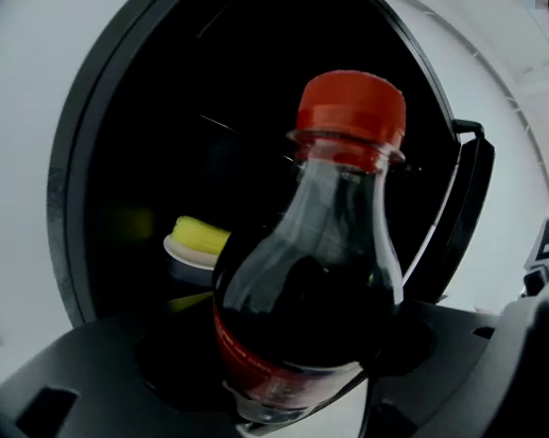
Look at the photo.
The z-distance from the camera to point (174,269) is 24.0 cm.
The distance from the camera to point (176,269) is 24.2 cm.
The image puts point (183,220) at a depth of 26.8 cm.
The image puts point (185,238) at a depth of 26.0 cm.
From the lens, point (192,270) is about 25.0 cm away.
The z-distance from the camera to point (178,278) is 24.0 cm.
